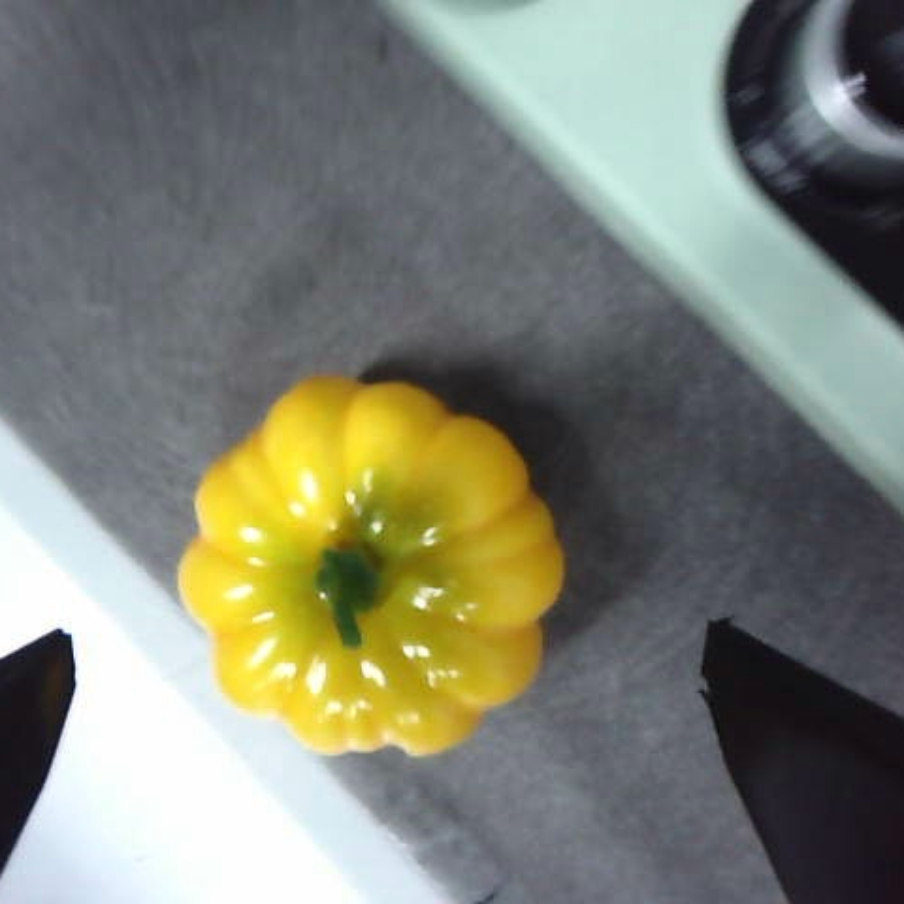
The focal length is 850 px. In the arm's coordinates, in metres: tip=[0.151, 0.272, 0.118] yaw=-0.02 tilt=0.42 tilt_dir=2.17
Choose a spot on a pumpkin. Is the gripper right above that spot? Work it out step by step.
Pumpkin: at (370, 562)
Where the gripper would land: (448, 594)
Offset right in the picture: about -0.015 m
Offset up in the picture: about 0.006 m
Picture right, in the arm's axes = (cos(yaw), sin(yaw)) = (cos(-0.02), sin(-0.02)) = (1.000, -0.020)
Picture up, in the arm's axes = (-sin(yaw), cos(yaw)) = (0.020, 1.000)
Move = offset right * picture right + offset up * picture up = -0.015 * (1.000, -0.020) + 0.006 * (0.020, 1.000) = (-0.015, 0.006) m
Goal = tip + move = (0.151, 0.272) + (-0.015, 0.006) = (0.136, 0.278) m
Length of the move = sqrt((-0.015)^2 + 0.006^2) = 0.016 m
Lined up (within 0.02 m)? 0.016 < 0.02, so yes
